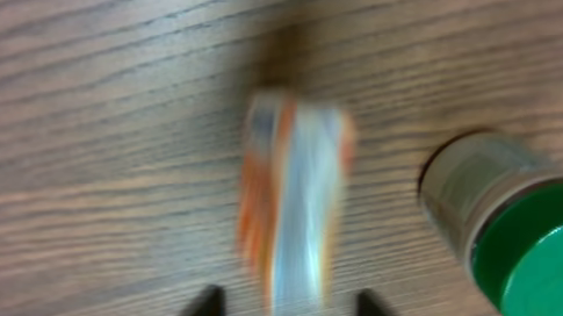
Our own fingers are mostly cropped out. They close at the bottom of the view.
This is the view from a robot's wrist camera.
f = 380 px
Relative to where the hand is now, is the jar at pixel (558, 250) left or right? Right
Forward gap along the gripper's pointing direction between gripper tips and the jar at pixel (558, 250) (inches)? Around 1.8 inches
